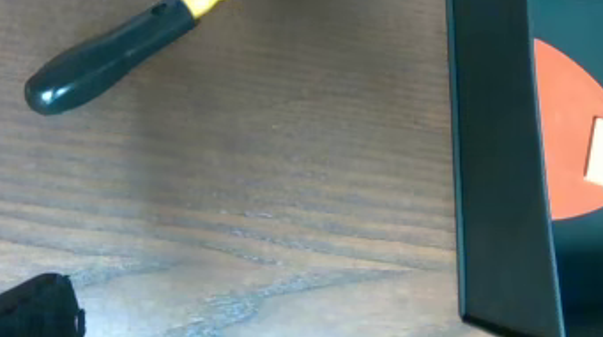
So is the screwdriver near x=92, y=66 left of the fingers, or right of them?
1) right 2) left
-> 2) left
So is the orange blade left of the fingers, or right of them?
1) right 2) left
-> 1) right
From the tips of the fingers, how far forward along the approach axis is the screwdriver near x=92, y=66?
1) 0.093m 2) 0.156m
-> 2) 0.156m
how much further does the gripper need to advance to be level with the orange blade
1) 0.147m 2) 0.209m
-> 2) 0.209m
